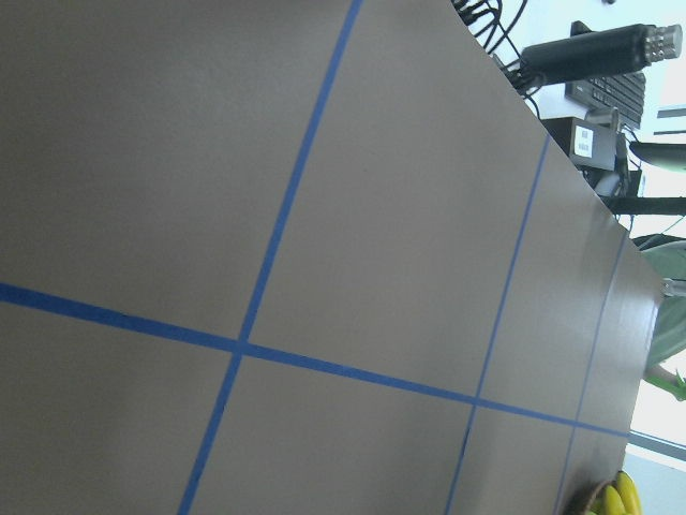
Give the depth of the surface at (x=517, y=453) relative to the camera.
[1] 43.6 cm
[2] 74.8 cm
2
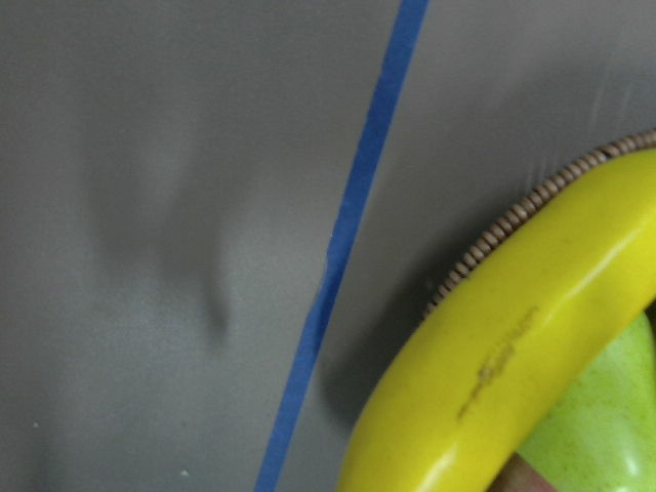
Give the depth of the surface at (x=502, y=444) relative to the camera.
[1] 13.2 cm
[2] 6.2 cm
1
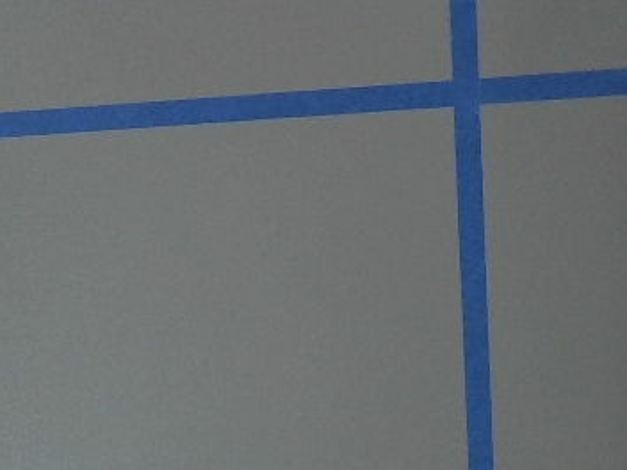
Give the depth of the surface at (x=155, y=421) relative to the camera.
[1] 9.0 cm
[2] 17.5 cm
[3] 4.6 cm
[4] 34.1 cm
4
